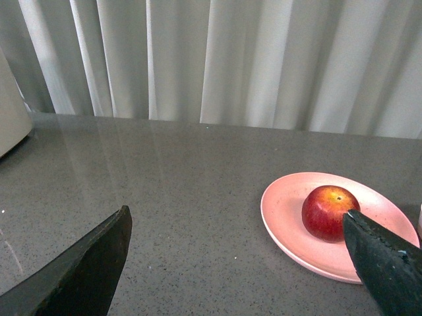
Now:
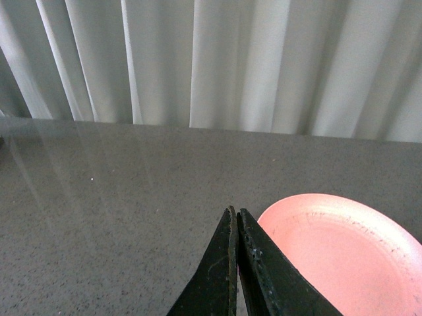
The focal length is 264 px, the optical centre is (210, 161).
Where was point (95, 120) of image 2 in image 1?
[114, 115]
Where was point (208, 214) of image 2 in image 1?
[222, 189]
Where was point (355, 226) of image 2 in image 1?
hidden
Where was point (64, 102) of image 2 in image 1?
[86, 99]
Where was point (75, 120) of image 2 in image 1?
[96, 115]
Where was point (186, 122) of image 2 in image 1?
[197, 119]
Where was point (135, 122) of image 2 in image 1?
[150, 118]
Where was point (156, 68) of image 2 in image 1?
[173, 69]
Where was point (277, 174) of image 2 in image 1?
[279, 160]
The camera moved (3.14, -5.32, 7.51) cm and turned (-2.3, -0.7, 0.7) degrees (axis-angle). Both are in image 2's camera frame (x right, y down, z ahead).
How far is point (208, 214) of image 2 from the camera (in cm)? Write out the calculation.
Same point in image 1: (222, 189)
Lens distortion: small
Corrected for the turn = (222, 189) rotated by (2.3, 0.7, -0.7) degrees = (225, 178)
Shift in y = 178 − 214 = -36 px
Pixels from centre = 178 − 161 = 17 px
Depth = (focal length × move down − pixels from centre × move ahead) / shift = (264 × (-5.32) − 17 × 7.51) / (-36) = (-1404.48 − 127.67) / (-36) = -1532.15 / (-36) = 42.6 cm
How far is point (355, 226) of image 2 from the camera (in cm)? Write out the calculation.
Same point in image 1: hidden, so can't triangulate
Estimated depth ≈ 39.4 cm
